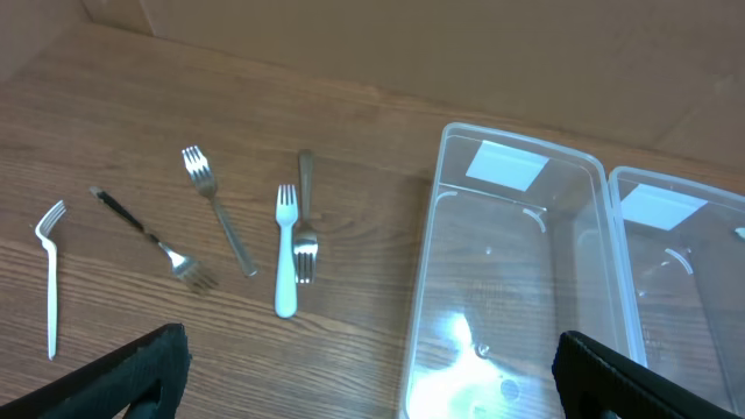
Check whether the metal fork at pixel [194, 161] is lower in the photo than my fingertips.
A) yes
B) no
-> B
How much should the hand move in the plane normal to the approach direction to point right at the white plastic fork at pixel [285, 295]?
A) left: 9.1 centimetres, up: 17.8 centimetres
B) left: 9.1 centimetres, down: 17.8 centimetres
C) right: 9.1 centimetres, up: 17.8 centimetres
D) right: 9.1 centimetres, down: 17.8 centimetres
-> B
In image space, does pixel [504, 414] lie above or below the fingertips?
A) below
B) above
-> A
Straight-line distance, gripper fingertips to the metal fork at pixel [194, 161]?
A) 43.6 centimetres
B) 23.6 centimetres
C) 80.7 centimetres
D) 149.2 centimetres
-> A
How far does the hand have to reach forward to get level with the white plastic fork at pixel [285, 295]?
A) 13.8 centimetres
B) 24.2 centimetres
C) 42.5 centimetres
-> B
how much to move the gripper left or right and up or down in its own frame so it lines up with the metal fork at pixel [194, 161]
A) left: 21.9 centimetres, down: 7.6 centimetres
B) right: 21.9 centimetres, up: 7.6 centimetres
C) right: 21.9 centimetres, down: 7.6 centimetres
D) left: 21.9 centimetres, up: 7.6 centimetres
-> A
